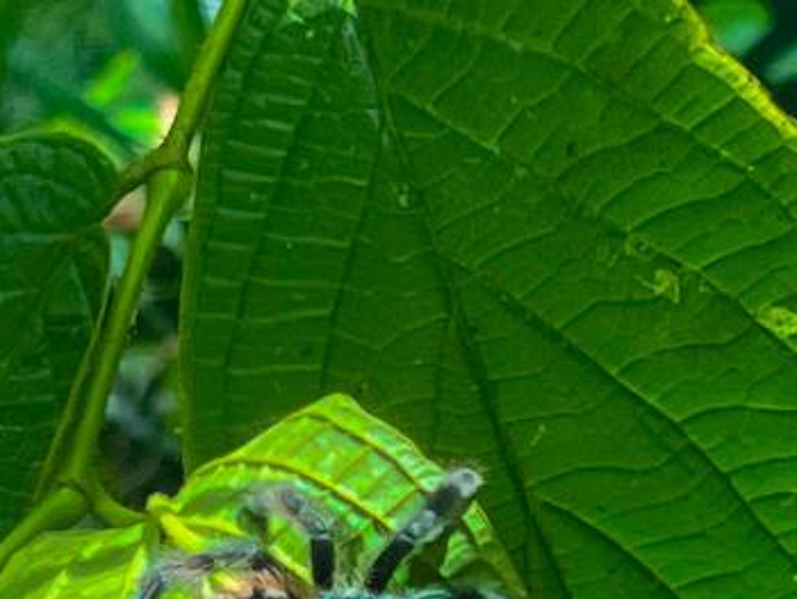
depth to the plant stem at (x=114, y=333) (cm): 50.1
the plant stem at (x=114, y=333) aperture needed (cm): 0.6
